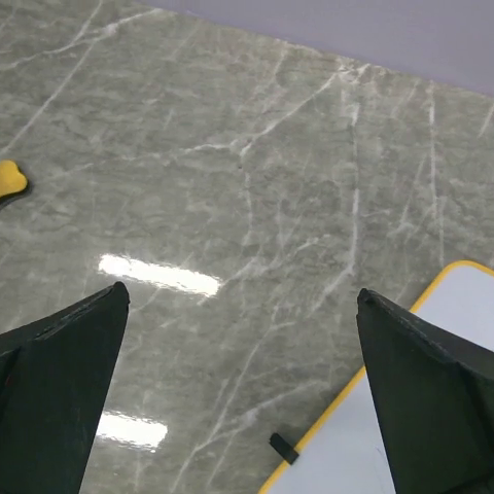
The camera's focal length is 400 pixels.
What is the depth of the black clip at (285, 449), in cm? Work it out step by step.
Real span ~ 3.2 cm
Endpoints: (271, 435), (295, 459)
Apparent span = sqrt((295 - 271)**2 + (459 - 435)**2) = 34 px
Depth = focal length * real span / apparent span = 400 * 3.2 / 34 = 37.6 cm
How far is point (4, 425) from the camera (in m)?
0.078
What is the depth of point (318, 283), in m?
0.456
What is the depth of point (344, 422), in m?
0.404
